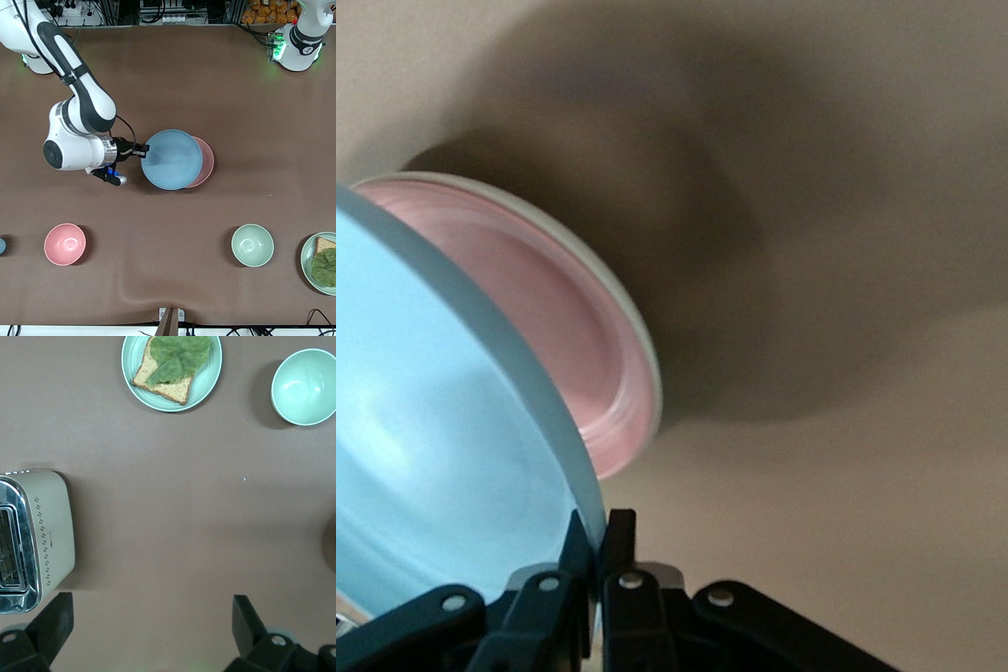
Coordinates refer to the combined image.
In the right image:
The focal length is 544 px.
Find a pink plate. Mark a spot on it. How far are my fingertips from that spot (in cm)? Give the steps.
Where the fingertips would meet: pixel (605, 535), depth ≈ 16.4 cm
Pink plate: pixel (555, 315), depth ≈ 25.5 cm
Forward = object depth − fingertip depth = 25.5 − 16.4 = 9.1 cm
Right of the fingertips ≈ -2.9 cm
Down from the fingertips ≈ -7.0 cm
Straight-line distance = √(forward² + right² + down²) = √(9.1² + (-2.9)² + (-7.0)²) = 11.8 cm
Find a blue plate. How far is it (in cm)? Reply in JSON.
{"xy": [373, 406], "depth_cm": 19.1}
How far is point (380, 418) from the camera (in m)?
0.19
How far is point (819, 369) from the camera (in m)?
0.24
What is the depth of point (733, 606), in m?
0.10
